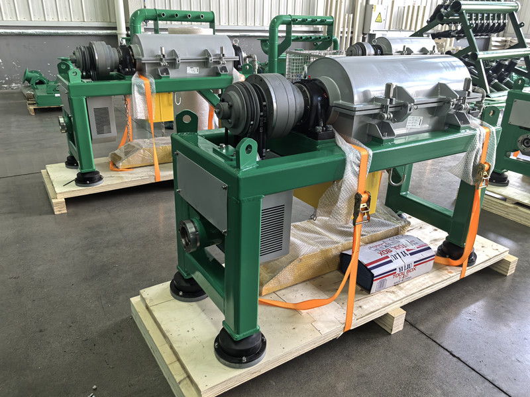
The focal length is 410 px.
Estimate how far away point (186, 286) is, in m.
2.173
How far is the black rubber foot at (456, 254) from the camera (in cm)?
262.9
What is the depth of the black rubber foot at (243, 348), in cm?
182.3
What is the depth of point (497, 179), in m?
3.889
